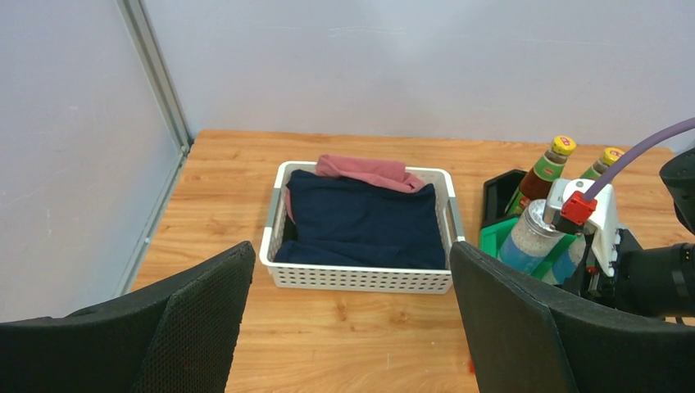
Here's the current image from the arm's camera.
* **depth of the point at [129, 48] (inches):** 23.4
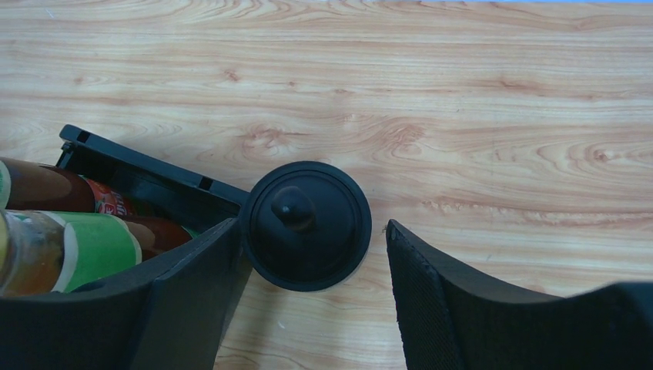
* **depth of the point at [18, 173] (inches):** 6.0
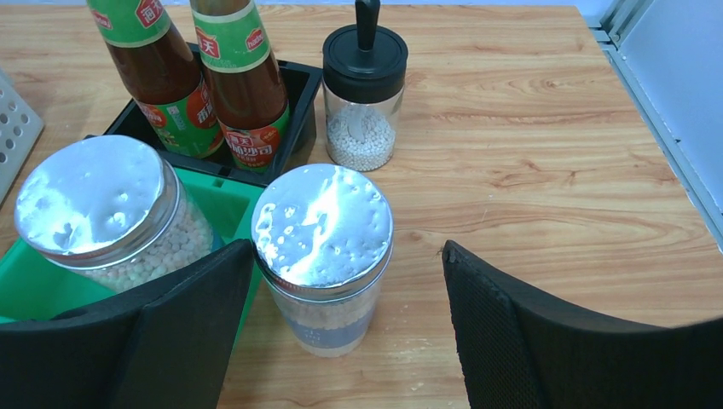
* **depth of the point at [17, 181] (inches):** 12.7
